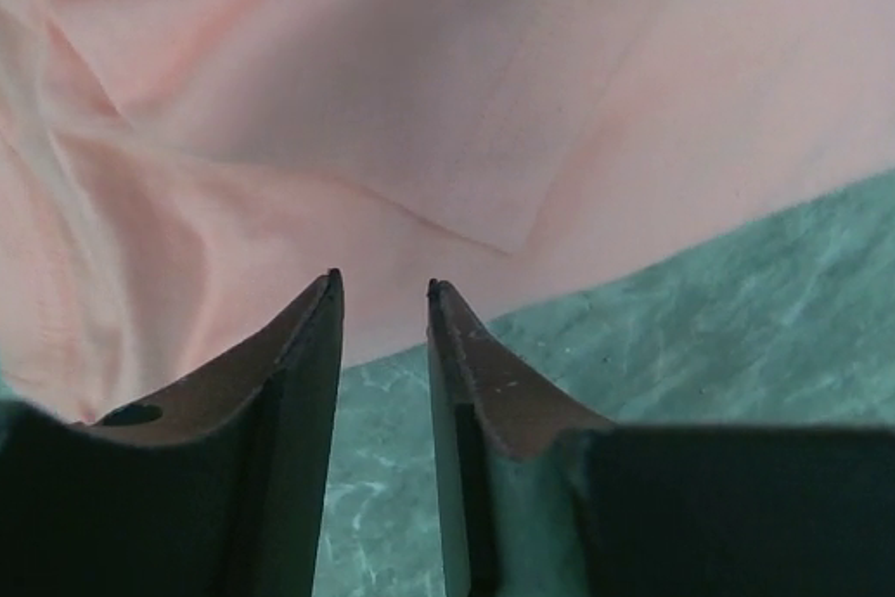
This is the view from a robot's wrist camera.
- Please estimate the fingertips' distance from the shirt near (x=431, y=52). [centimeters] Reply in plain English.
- Straight-line range from the fingertips to the shirt near (x=431, y=52): 7.1 cm.
